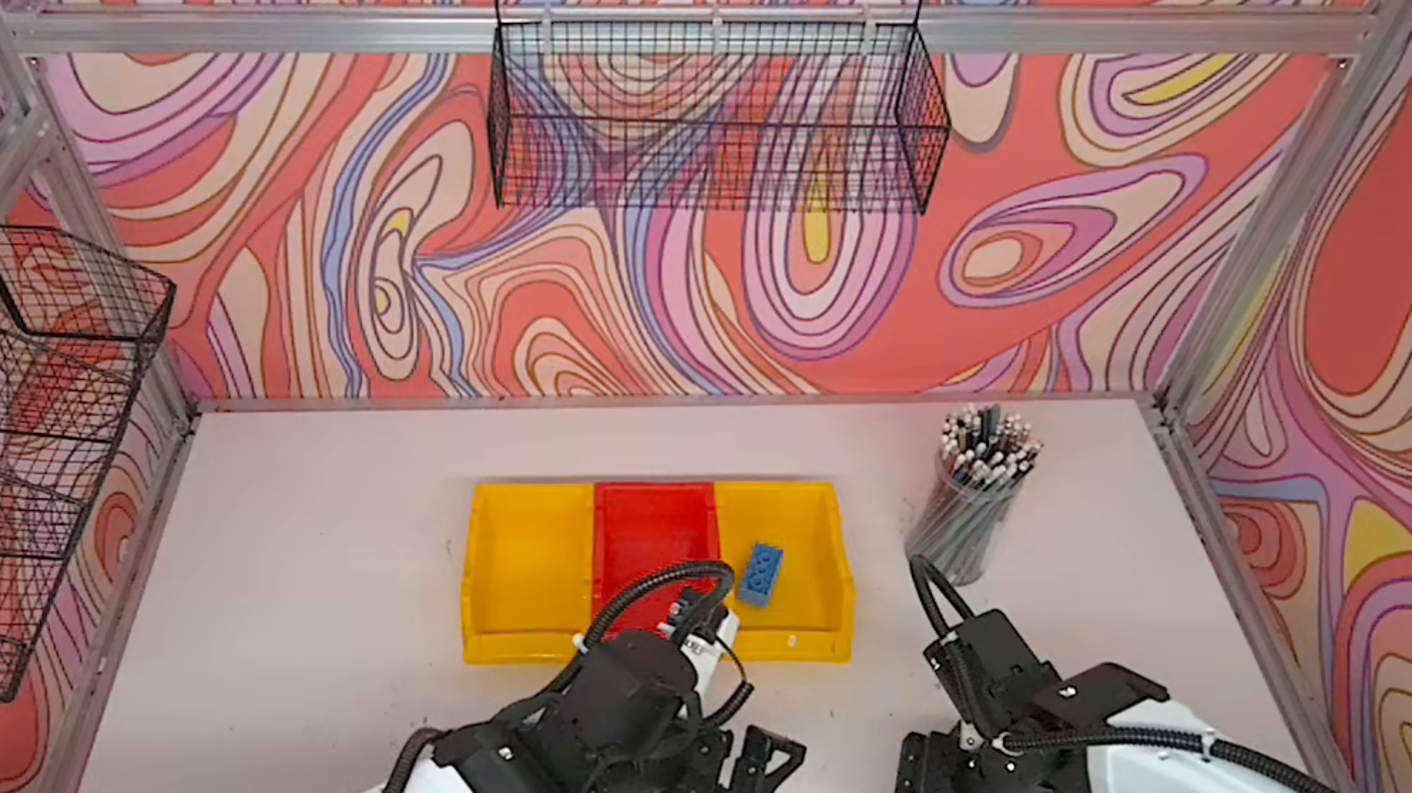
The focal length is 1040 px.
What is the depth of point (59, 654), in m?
1.026
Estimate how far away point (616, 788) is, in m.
0.648
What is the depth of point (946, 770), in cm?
79.4
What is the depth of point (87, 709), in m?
1.038
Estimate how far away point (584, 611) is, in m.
0.971
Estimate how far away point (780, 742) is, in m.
0.771
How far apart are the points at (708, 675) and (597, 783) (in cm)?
12.8
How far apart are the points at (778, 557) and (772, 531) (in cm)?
3.8
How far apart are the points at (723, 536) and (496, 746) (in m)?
0.471
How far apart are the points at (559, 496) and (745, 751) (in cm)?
40.4
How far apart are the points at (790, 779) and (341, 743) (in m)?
0.341
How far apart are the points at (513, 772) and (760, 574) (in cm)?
51.1
